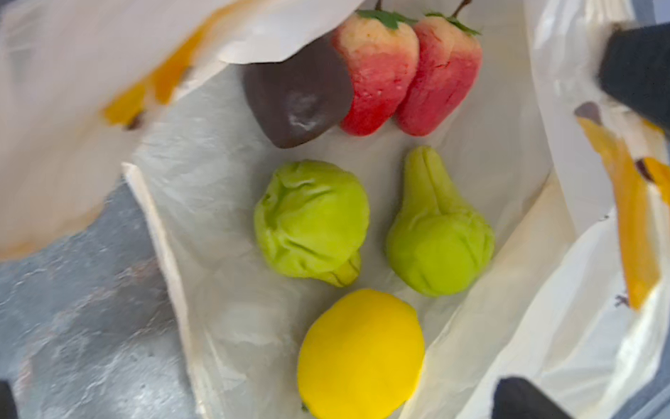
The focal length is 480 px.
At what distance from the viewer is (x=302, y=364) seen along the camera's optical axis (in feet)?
0.993

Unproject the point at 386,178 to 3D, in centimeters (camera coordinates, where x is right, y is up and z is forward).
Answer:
(3.3, 2.3, 35.2)

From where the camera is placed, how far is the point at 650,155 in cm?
14.2

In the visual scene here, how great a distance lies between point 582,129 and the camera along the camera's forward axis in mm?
149

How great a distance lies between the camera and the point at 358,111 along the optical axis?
303 millimetres

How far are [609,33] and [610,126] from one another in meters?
0.023

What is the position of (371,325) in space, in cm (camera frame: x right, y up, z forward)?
(1.8, -6.0, 29.9)

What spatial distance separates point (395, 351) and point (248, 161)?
0.133m

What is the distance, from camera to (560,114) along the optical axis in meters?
0.153

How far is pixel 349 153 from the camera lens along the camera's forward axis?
33.2 centimetres

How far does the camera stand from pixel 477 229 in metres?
0.329

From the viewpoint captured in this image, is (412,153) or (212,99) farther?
(412,153)

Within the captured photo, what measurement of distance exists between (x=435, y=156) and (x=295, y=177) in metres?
0.122

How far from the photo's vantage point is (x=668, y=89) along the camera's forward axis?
0.136 metres

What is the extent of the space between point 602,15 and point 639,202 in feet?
0.153
